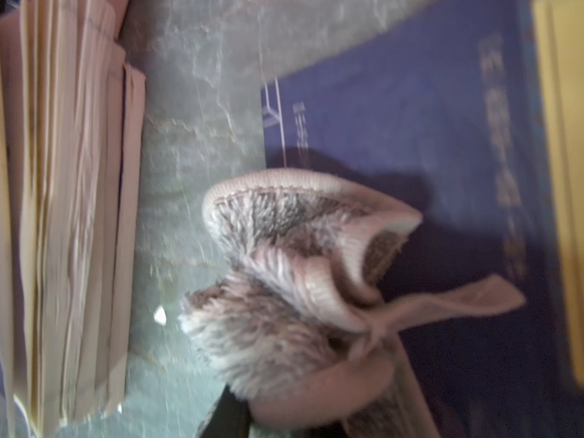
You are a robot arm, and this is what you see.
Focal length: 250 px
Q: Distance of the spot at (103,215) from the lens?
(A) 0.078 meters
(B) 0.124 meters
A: B
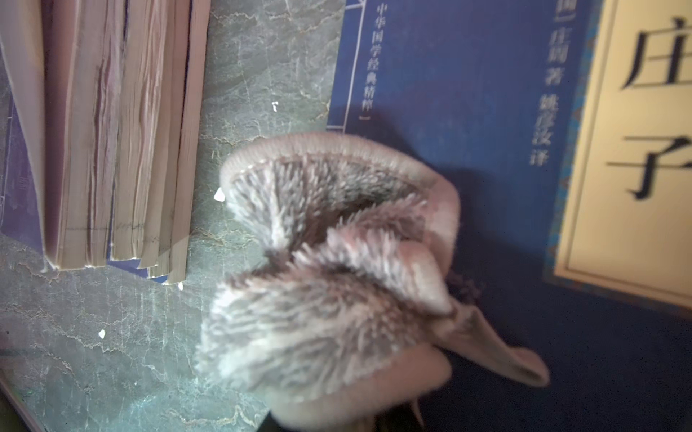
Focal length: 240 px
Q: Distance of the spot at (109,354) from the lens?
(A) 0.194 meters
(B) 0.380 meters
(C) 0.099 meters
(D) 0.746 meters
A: A
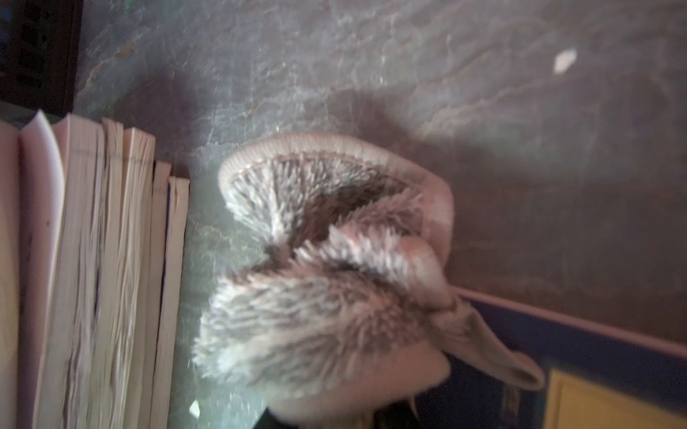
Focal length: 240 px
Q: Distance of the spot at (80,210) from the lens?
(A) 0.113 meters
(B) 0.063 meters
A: A
